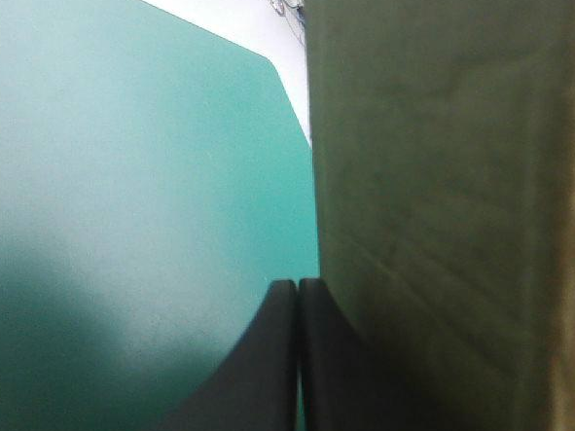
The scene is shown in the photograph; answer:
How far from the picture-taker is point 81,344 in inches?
13.33

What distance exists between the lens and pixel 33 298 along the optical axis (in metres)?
0.33

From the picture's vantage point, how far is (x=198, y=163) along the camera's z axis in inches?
20.81

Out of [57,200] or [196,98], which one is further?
[196,98]

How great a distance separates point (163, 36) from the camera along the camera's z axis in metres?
0.58

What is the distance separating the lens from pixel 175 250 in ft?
1.46

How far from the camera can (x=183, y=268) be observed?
17.50 inches

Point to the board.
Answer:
[443,172]

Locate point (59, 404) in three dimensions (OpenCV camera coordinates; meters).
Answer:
(-0.142, 0.117, 0.312)

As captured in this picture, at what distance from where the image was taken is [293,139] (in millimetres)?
758

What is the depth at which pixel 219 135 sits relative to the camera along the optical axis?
0.59m

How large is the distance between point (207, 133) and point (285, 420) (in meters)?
0.53

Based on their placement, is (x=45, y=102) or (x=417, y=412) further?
(x=45, y=102)

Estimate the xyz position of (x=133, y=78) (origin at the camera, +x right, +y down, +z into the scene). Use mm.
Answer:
(-161, -144, 502)

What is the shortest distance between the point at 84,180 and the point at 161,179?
0.278 feet

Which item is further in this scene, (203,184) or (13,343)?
(203,184)

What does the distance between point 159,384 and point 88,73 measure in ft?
0.94
